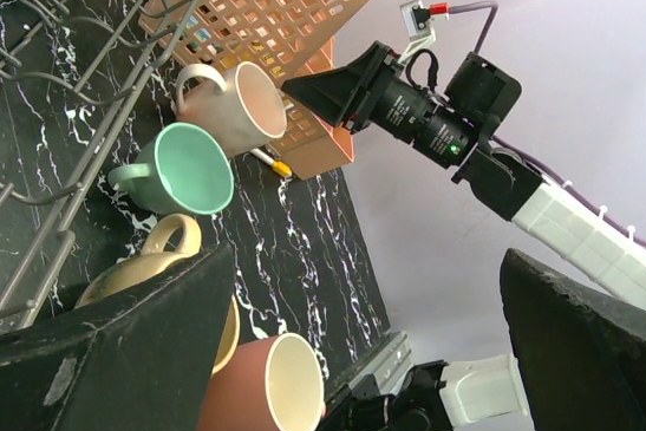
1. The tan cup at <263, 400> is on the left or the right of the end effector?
left
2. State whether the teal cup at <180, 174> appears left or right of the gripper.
left
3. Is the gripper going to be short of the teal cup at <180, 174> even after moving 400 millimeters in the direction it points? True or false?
false
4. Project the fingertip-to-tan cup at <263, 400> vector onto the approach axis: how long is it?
18 millimeters
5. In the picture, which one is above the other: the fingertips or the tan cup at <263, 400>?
the fingertips
